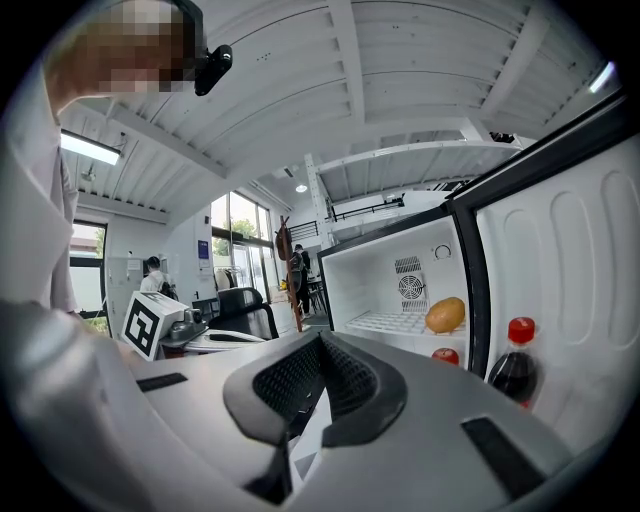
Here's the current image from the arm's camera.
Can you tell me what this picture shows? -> A wide-angle view from a gripper in a bright, high-ceilinged room shows an open small fridge with food and a bottle of dark drink, a person close by on the left, and more people in the background.
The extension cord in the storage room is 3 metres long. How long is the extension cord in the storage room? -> The extension cord is 3 metres long.
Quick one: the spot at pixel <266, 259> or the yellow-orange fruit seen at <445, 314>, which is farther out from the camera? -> The spot at pixel <266, 259>.
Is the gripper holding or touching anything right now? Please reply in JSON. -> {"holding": null, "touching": null}
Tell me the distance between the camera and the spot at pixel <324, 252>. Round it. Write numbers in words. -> Forty-seven centimetres.
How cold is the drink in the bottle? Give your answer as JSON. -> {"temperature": null, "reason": "can't tell from the photo"}
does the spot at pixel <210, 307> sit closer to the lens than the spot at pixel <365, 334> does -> No.
